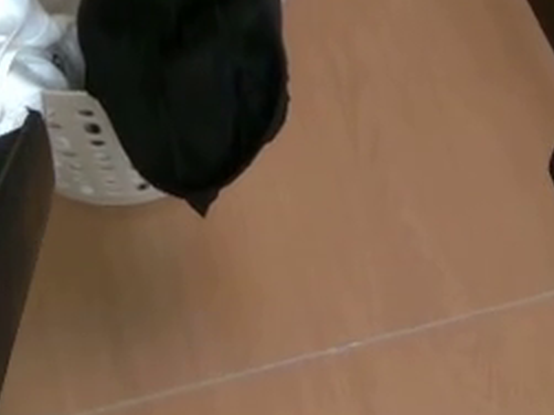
Estimate, in the real 3D scene, the distance from the spot at column 279, row 204 to the spot at column 113, row 25. Answer in cm. Roughly 38.5 centimeters
how about the spot at column 279, row 204, is it farther than 40 centimeters from the camera
Return a boolean. True
Could you estimate how far the spot at column 65, row 43 is from the camera (cm)? Roughly 61.7 centimeters
From the camera's point of view, is the spot at column 422, row 177 or the spot at column 113, row 25 farther away? The spot at column 422, row 177
If I'm looking through this camera, how far away is the spot at column 464, row 411 (cm)? Roughly 82.4 centimeters
Where along the depth axis is the spot at column 274, row 281, counting from the camera (cm)? Roughly 86.4 centimeters
